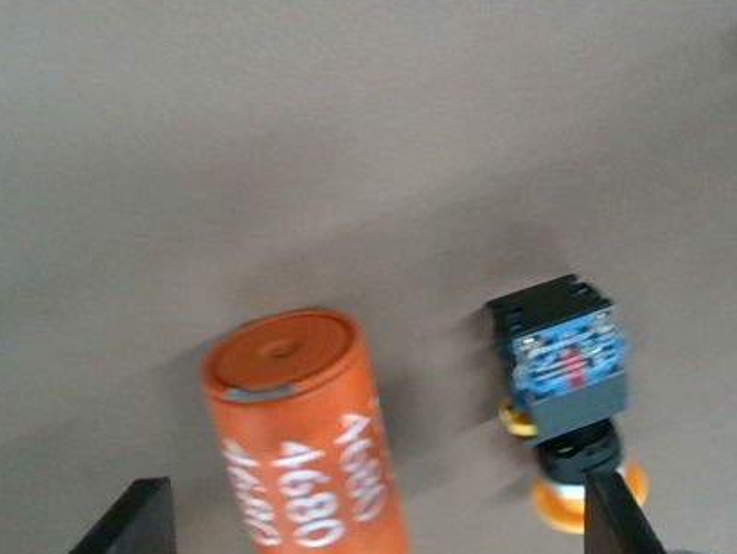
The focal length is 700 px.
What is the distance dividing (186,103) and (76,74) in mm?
28

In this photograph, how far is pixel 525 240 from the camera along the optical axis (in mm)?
225

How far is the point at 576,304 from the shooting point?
0.699 ft

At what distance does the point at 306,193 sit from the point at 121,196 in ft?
0.167

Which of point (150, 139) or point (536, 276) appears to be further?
point (536, 276)

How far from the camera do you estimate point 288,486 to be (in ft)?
0.633

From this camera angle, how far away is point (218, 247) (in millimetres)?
208

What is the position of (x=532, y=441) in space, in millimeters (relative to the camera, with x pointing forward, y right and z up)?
(222, 53, -52)

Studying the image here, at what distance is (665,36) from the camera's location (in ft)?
0.677

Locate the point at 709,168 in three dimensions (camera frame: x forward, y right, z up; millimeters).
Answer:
(226, 116, 37)

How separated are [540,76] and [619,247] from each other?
0.067m

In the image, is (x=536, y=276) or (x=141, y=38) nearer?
(x=141, y=38)

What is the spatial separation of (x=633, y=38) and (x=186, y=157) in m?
0.139

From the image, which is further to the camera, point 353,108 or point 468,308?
point 468,308

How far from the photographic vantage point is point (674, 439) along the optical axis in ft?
0.875

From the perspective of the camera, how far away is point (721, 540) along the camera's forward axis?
0.956 ft

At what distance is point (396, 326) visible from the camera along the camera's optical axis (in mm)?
228

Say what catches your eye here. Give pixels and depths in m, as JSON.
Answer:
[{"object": "yellow-capped push-button switch", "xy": [570, 391], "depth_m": 0.216}]
